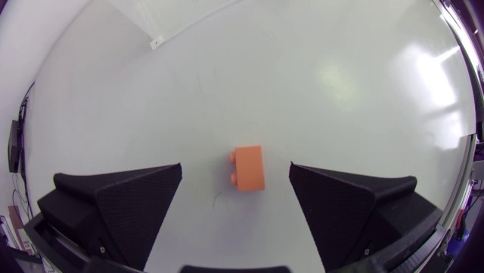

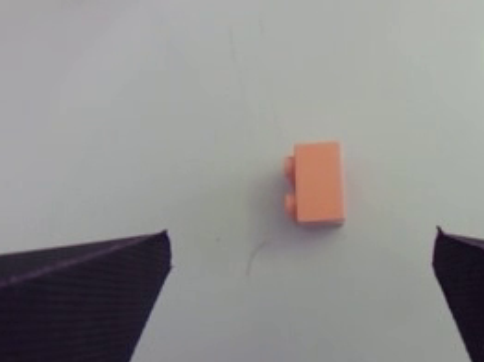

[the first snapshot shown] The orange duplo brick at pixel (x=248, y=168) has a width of 21mm.
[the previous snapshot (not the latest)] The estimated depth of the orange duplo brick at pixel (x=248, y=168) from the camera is 115mm.
